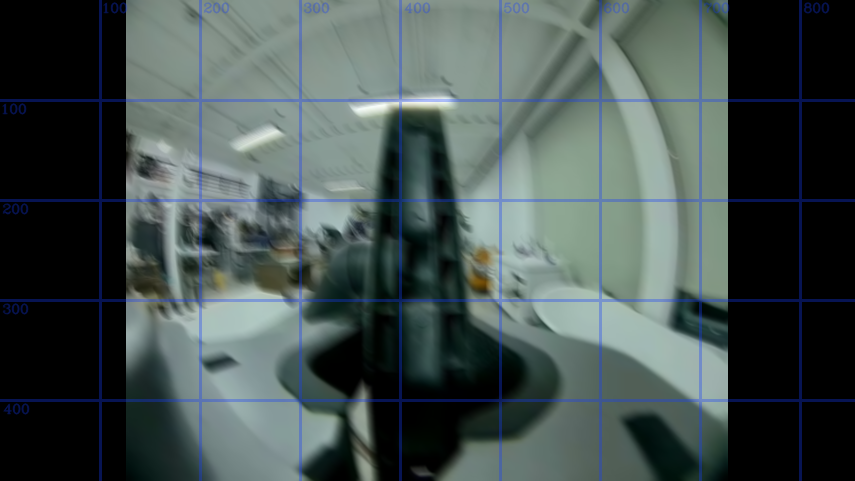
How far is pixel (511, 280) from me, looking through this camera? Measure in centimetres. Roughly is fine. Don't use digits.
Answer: one hundred seventy-eight centimetres
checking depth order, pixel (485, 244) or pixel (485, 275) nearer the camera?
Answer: pixel (485, 275)
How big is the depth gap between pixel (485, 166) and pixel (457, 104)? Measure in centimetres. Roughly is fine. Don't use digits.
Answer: one hundred eighty-three centimetres
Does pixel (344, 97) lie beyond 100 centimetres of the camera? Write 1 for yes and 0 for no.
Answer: 1
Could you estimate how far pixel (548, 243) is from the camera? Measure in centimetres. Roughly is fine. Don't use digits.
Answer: one hundred fifty-six centimetres
